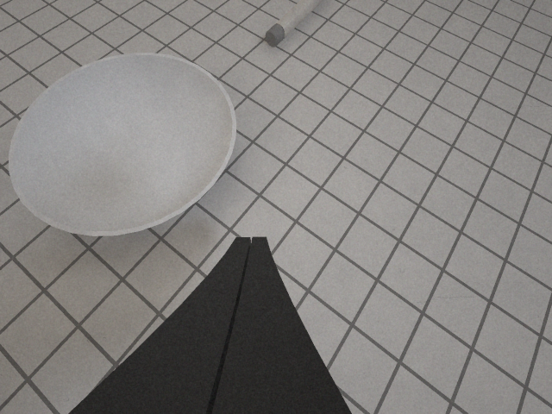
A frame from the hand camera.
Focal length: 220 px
- Need the farther of the bowl located at (122, 144) and the marker located at (290, 21) from the camera.
- the marker
- nearer the camera? the spot at (342, 42) or the spot at (254, 174)
- the spot at (254, 174)
- Work out how far the spot at (71, 271) is from the camera's viewpoint. Report lengths in cm.
- 15.9 centimeters
- Depth reading at the spot at (147, 235) (cm)?
- 16.9 centimeters
- Out of the spot at (126, 103) and the spot at (399, 52), which one is the farther away?
- the spot at (399, 52)
- What depth does the camera see the spot at (523, 357) at (cm)?
- 15.1 centimeters
- Work out how far the bowl located at (122, 144) is from the spot at (399, 52). Report lengths in cm.
- 29.8 centimeters
- Checking: how far is the spot at (126, 103) from the marker located at (290, 21) (cm)?
- 18.6 centimeters
